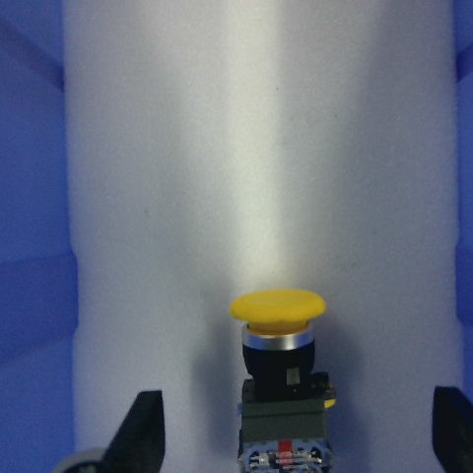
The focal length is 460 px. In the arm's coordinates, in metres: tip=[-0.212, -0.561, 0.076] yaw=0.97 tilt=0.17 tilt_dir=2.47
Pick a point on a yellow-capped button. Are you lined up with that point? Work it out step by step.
Yellow-capped button: at (280, 371)
Spot straight below the gripper: (292, 390)
Error right in the picture ≈ -0.004 m
Error up in the picture ≈ 0.008 m
Picture right, in the arm's axes = (cos(yaw), sin(yaw)) = (cos(0.97), sin(0.97)) = (0.565, 0.825)
Picture up, in the arm's axes = (-sin(yaw), cos(yaw)) = (-0.825, 0.565)
Move = error right · picture right + error up · picture up = -0.004 · (0.565, 0.825) + 0.008 · (-0.825, 0.565) = (-0.009, 0.001) m
Target = tip + move = (-0.212, -0.561) + (-0.009, 0.001) = (-0.221, -0.560) m
Distance to move = √((-0.009)² + 0.001²) = 0.009 m
Lined up (within 0.02 m)? 0.009 < 0.02, so yes
